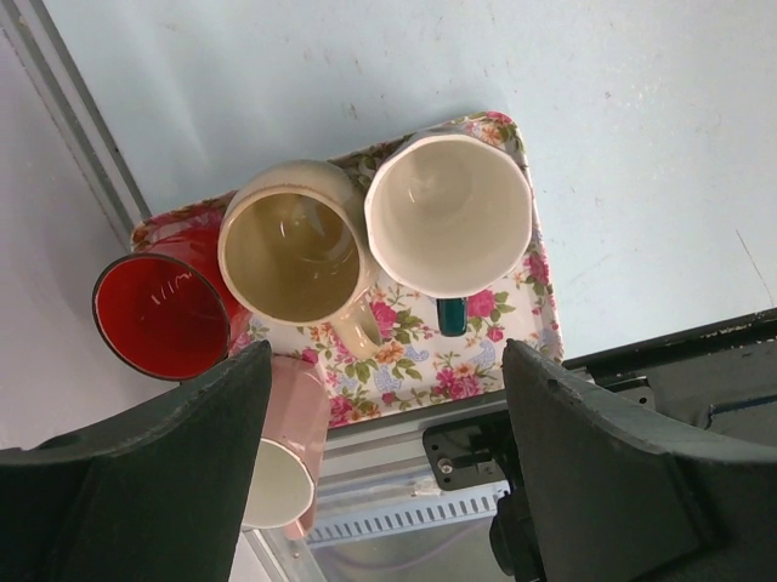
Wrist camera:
### If the pink mug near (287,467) and the red cup were both pushed leftward across the camera's view, which of the pink mug or the red cup would be in the lead?
(A) the pink mug
(B) the red cup
B

### If the red cup were slid straight up to the top edge of the photo, would it still be in the left half?
(A) no
(B) yes
B

### If this image loads line by line from the top down, which of the red cup or the pink mug appears on screen first?
(A) the red cup
(B) the pink mug
A

### In the camera image, with column numbers increasing rightward, does the pink mug have a larger or smaller column number than the gripper?
(A) larger
(B) smaller
B

